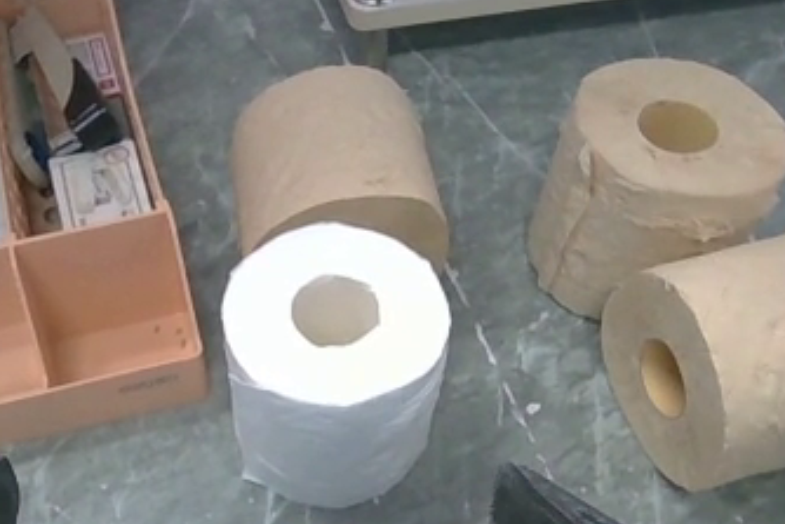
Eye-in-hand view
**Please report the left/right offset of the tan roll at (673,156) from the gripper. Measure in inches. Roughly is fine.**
right by 8 inches

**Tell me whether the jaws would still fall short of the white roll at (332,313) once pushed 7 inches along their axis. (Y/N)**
Y

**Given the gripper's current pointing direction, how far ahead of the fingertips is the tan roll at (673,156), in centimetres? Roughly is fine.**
31 centimetres

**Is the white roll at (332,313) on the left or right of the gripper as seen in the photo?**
right

